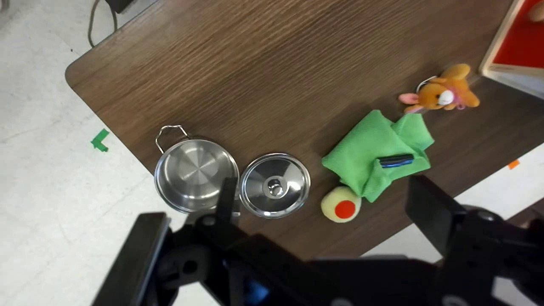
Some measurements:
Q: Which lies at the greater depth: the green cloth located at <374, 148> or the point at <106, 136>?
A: point at <106, 136>
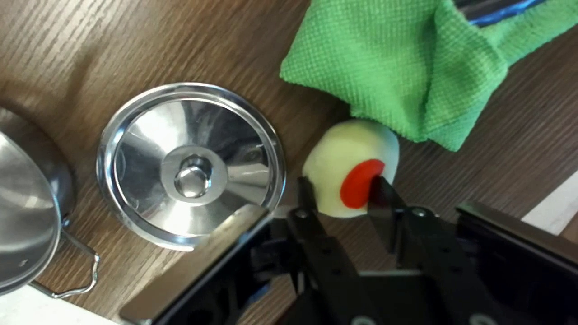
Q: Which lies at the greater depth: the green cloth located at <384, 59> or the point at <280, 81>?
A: point at <280, 81>
